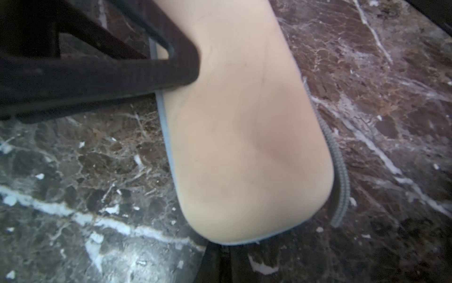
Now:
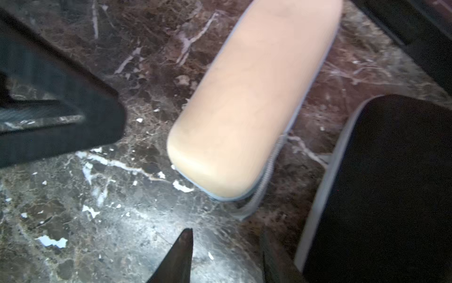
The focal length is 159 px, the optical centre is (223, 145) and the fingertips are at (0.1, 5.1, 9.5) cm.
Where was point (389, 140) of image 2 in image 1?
out of view
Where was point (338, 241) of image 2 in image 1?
out of view
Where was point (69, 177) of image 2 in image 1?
[59, 262]
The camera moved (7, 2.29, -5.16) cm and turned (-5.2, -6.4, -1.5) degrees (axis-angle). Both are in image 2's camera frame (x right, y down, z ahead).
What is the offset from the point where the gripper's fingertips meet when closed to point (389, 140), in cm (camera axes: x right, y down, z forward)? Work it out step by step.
Match in image 1: out of view, so can't triangulate
Estimated depth ≈ 10.0 cm
Right of the camera = (x - centre x) × depth / focal length = (389 - 223) × 10.0 / 159 = 10.4 cm
Down from the camera = (y - centre y) × depth / focal length = (140 - 145) × 10.0 / 159 = -0.3 cm
From the fingertips = (right, down, depth) - fingertips = (10.4, -0.3, 10.0) - (0.1, 5.1, 9.5) = (10.3, -5.4, 0.5) cm
Would closing now pinch that exact spot? no
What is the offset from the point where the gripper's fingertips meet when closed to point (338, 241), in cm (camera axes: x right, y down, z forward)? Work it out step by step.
Match in image 1: out of view, so can't triangulate
Estimated depth ≈ 9.6 cm
Right of the camera ≈ 7.0 cm
Down from the camera ≈ 5.4 cm
From the fingertips = (right, down, depth) - fingertips = (7.0, 5.4, 9.6) - (0.1, 5.1, 9.5) = (6.9, 0.3, 0.1) cm
Would closing now pinch that exact spot? no
